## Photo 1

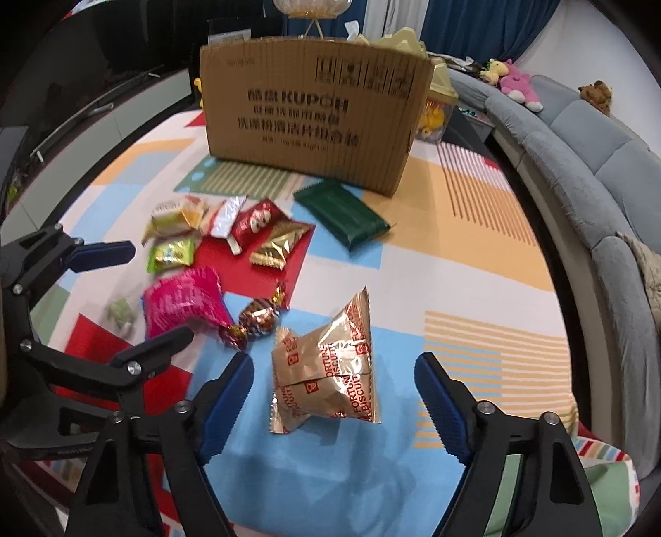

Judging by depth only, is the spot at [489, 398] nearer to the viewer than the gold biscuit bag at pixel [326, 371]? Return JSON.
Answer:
{"estimate": false}
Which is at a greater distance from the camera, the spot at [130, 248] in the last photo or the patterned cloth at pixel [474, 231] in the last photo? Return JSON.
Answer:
{"estimate": "patterned cloth at pixel [474, 231] in the last photo"}
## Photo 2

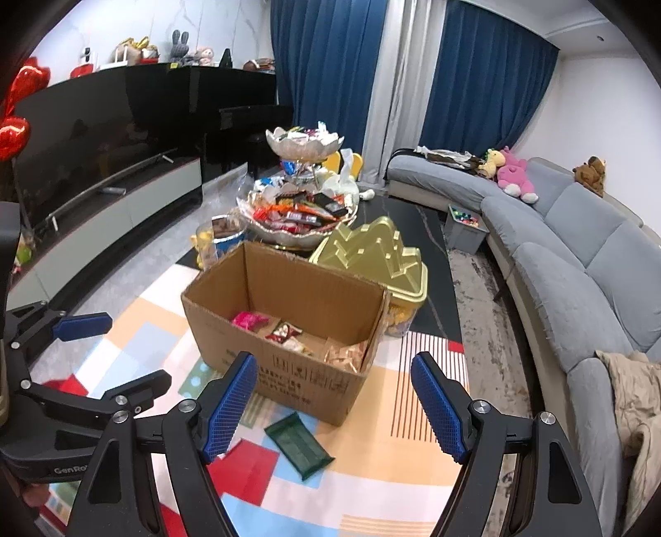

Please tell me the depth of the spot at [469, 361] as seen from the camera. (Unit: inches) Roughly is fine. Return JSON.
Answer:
{"estimate_in": 36}
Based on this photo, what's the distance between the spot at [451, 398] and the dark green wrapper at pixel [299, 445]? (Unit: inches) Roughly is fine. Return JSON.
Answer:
{"estimate_in": 11}
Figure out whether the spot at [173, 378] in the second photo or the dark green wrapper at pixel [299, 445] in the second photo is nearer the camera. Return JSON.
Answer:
{"estimate": "dark green wrapper at pixel [299, 445] in the second photo"}
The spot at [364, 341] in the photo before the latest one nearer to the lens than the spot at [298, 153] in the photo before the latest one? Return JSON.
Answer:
{"estimate": true}
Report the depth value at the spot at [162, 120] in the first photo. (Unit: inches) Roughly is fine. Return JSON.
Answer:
{"estimate_in": 41}
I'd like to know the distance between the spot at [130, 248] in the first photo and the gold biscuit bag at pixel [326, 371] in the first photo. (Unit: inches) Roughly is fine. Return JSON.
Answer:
{"estimate_in": 6}
